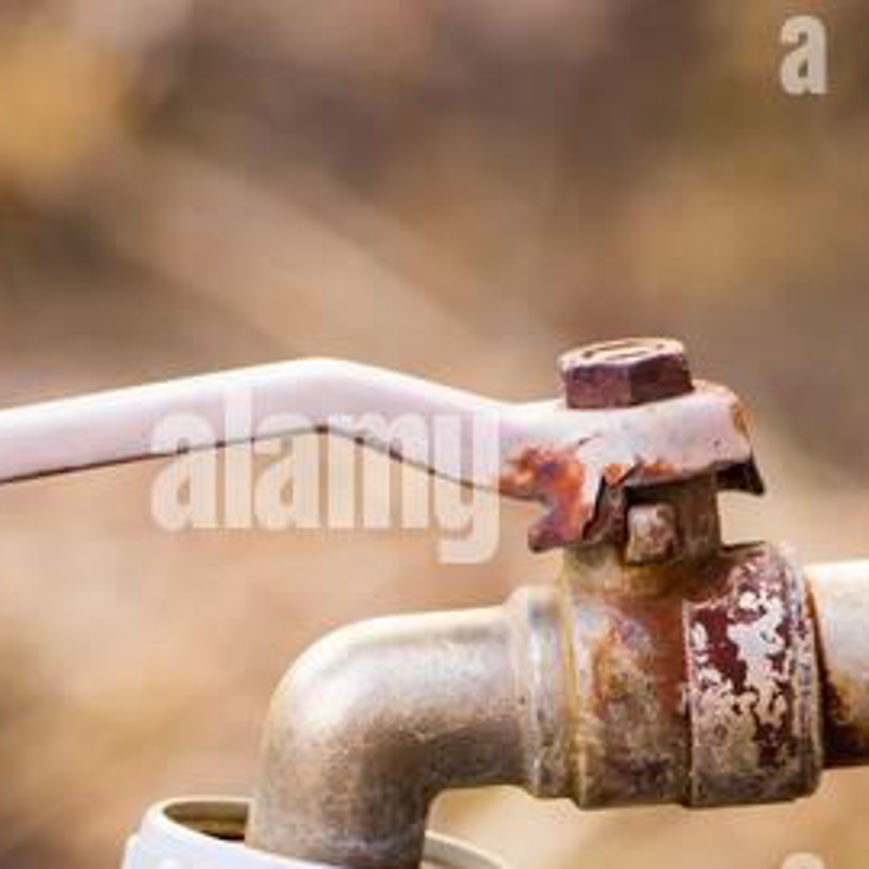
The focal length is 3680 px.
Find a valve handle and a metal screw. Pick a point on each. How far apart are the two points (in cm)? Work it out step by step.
Valve handle: pixel (278, 407), depth ≈ 37.5 cm
Metal screw: pixel (622, 374), depth ≈ 37.7 cm
Gap in the image plane ≈ 3.5 cm
Depth gap = 37.7 − 37.5 = 0.2 cm
Distance = √(gap in the image plane² + depth gap²) = √(3.5² + 0.2²) = 3.5 cm
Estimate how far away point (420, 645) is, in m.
0.385
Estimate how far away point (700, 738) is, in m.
0.378
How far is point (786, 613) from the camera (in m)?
0.380
